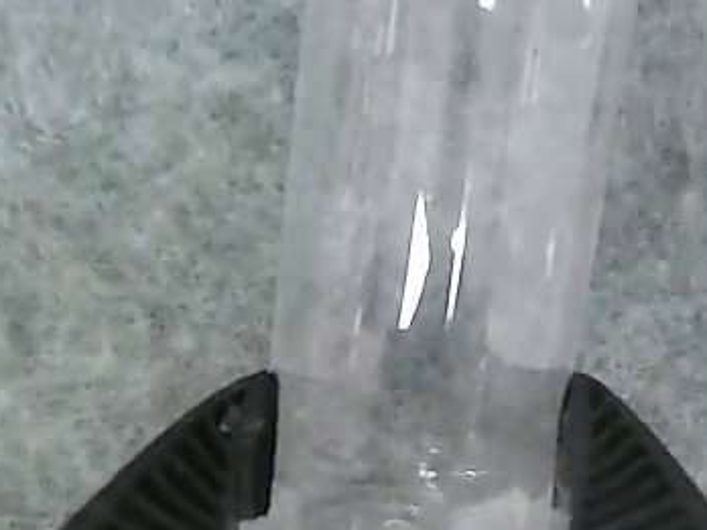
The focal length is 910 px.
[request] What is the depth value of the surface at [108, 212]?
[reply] 138 mm
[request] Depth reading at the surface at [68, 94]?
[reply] 134 mm
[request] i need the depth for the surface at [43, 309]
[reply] 141 mm
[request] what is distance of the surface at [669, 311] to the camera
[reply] 148 mm
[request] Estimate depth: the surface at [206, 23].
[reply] 133 mm
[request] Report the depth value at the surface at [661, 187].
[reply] 142 mm
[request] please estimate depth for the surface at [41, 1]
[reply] 130 mm
